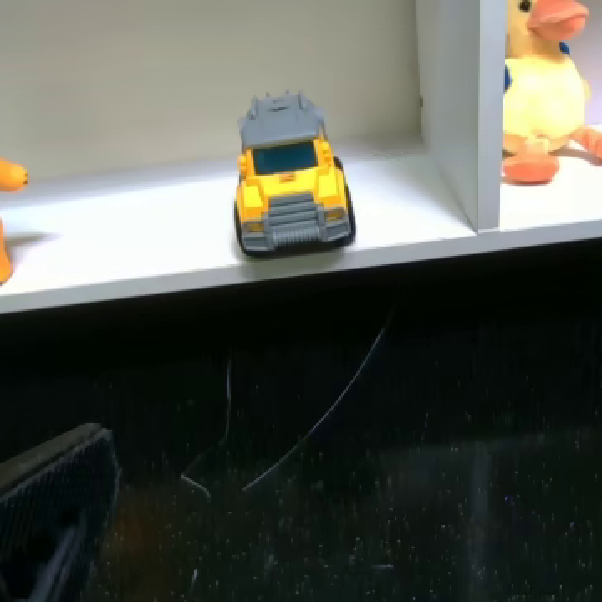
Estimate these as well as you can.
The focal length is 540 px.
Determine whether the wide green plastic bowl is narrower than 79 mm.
I don't see any wide green plastic bowl in this image.

I'm curious how wide the yellow truck is.
54 mm

